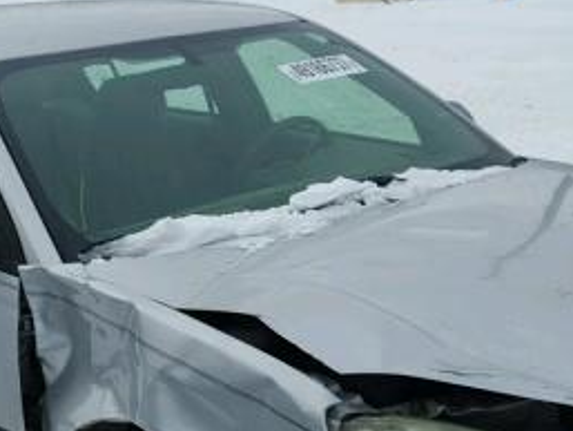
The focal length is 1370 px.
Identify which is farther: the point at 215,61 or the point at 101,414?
the point at 215,61

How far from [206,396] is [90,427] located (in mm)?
458

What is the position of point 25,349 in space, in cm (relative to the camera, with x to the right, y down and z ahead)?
(-61, 32, 320)

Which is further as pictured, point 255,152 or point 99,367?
point 255,152

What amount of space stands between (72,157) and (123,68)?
44cm

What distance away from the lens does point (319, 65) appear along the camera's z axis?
13.8 ft

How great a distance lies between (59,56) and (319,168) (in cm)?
79

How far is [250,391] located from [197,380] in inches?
6.4

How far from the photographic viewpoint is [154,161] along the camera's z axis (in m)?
3.59

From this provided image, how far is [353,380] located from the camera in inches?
102

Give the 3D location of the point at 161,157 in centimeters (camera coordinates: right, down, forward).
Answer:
(-33, -15, 361)

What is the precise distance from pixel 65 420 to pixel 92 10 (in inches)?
66.2

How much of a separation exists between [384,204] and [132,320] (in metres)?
0.87

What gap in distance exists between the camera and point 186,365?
9.01ft

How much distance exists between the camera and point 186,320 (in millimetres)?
2834

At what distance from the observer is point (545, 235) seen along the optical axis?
314cm

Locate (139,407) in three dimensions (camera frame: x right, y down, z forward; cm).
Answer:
(-31, 40, 285)

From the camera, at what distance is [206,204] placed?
3.51m

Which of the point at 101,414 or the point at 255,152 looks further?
the point at 255,152

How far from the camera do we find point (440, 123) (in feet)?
13.8

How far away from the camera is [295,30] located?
14.4ft
